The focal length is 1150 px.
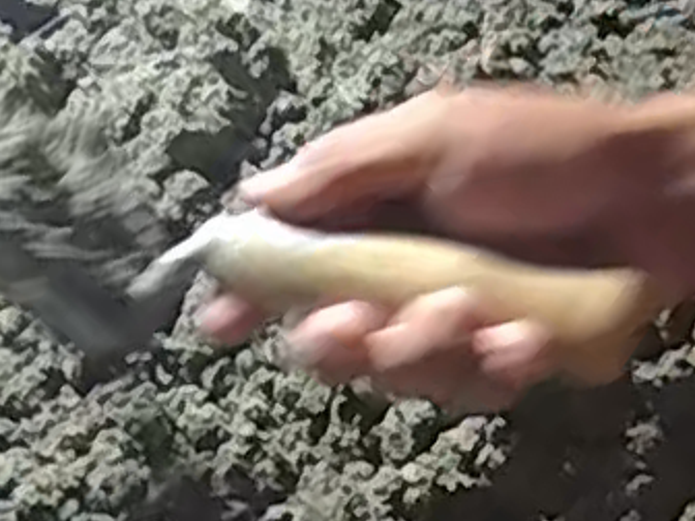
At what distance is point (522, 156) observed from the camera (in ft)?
1.074

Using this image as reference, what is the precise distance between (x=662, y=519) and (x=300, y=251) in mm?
192

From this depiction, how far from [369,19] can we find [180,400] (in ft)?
0.787

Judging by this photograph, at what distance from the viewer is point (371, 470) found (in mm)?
463

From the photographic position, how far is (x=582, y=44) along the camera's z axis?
0.582 m

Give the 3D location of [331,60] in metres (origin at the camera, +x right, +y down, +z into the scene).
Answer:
(-0.008, -0.105, 0.608)

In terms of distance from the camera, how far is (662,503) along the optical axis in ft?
1.438

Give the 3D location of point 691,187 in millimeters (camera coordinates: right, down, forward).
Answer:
(97, -21, 328)

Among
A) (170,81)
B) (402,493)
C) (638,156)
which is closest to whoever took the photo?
(638,156)

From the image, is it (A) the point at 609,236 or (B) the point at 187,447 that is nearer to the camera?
(A) the point at 609,236

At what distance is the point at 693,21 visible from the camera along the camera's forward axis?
60.0 centimetres

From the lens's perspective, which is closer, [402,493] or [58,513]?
[402,493]

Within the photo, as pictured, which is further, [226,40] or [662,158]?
[226,40]

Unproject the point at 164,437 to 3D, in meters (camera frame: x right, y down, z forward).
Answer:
(-0.081, 0.078, 0.504)

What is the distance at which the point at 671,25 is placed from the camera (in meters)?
0.599

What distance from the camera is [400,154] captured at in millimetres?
332

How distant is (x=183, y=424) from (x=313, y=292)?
0.187m

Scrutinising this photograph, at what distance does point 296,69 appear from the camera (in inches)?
23.85

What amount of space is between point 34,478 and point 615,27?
36.7 cm

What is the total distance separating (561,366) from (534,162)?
2.28 inches

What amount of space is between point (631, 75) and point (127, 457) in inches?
12.06

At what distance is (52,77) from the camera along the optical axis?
59.3 centimetres

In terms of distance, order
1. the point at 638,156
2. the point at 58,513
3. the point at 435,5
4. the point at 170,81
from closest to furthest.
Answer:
the point at 638,156 < the point at 58,513 < the point at 170,81 < the point at 435,5
